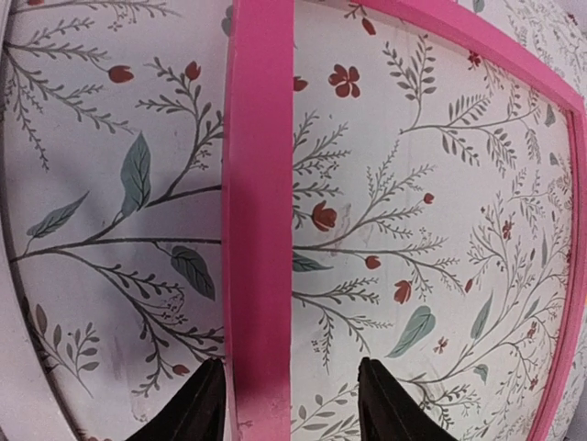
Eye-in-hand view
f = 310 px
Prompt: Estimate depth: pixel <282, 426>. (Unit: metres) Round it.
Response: 0.10

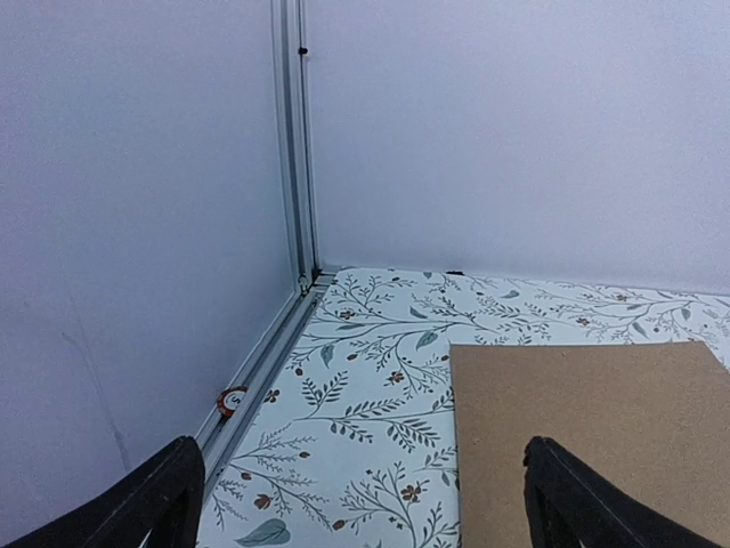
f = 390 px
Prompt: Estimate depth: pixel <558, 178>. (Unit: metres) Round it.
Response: 0.42

